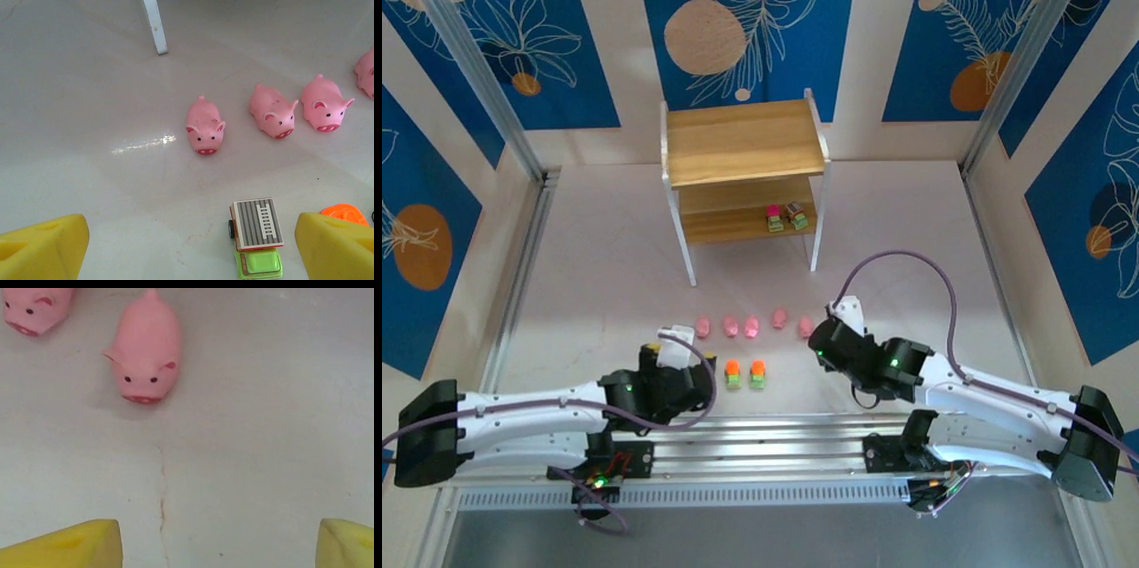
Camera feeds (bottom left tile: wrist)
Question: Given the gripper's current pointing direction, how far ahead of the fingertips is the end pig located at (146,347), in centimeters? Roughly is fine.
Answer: 11 cm

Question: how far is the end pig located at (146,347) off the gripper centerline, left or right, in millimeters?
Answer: Left by 31 mm

